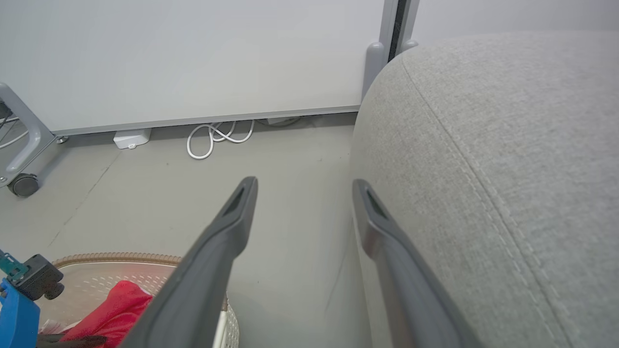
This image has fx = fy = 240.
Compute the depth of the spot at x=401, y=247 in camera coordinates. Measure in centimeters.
7 cm
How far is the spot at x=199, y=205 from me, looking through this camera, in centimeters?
55 cm
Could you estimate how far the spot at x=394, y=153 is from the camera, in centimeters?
21 cm
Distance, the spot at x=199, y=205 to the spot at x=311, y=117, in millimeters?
420 mm
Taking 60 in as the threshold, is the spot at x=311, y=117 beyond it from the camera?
no
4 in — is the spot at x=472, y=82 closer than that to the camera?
no
